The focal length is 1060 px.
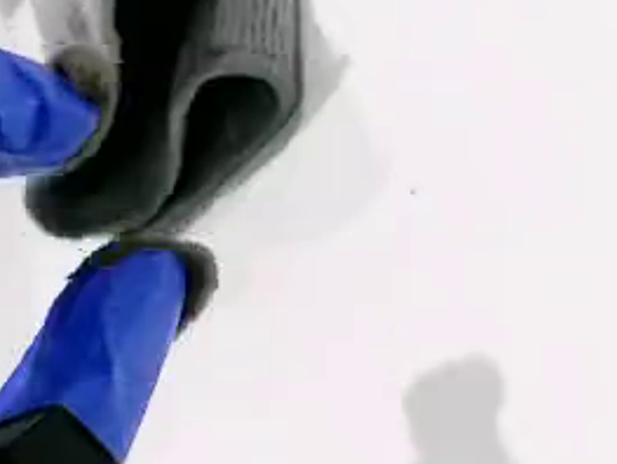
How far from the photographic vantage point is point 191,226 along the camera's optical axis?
0.25 m

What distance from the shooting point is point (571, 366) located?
163mm

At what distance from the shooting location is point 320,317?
207 mm

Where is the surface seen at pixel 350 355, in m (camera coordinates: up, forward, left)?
(-0.023, 0.198, -0.008)

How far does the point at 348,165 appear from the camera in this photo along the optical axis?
0.702ft

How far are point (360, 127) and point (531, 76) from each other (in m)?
0.04

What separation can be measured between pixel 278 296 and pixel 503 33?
7.0 cm

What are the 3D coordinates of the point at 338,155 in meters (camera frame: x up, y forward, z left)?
(0.016, 0.217, -0.006)

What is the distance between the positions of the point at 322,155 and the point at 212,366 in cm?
5.1

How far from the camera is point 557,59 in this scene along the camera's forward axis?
0.592 feet

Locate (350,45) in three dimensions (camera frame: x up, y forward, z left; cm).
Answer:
(4.0, 22.6, -0.9)

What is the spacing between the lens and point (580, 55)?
17.7 cm

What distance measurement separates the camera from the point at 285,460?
202mm

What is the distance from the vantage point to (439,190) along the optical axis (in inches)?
7.60

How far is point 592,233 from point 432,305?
33mm

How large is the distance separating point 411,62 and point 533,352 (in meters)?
0.07

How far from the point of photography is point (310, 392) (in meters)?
0.20

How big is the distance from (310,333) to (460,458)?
0.145ft
